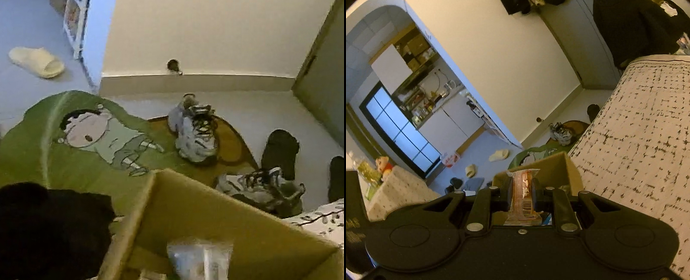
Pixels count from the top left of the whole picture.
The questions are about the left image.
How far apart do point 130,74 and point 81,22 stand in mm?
312

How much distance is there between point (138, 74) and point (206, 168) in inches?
16.94

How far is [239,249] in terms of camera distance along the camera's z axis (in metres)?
0.276

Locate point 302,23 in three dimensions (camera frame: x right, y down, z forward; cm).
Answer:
(52.0, -49.7, 144.2)

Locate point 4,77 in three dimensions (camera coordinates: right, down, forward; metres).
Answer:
(-0.598, -0.238, 1.240)

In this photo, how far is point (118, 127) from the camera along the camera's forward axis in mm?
1165

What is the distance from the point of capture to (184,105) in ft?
3.794

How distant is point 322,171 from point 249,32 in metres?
0.589

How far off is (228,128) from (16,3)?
1.278 metres

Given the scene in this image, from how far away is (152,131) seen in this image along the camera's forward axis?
118.6 cm

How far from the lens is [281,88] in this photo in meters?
1.631

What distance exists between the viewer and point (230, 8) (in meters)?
1.276

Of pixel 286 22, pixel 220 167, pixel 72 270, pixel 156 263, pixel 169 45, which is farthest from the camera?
pixel 286 22

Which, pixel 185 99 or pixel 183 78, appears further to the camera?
pixel 183 78

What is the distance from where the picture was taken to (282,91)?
1.641 meters

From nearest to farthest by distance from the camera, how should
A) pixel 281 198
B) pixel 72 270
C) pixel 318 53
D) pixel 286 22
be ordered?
1. pixel 72 270
2. pixel 281 198
3. pixel 286 22
4. pixel 318 53

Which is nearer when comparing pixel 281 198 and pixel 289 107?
pixel 281 198

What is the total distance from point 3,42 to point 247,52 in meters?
0.997

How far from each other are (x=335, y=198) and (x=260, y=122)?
41.0 centimetres

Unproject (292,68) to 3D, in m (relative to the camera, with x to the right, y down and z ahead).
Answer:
(0.528, -0.329, 1.604)

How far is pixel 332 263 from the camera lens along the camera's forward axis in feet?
0.815

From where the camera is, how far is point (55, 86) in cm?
125.5

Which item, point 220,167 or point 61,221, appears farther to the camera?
point 220,167
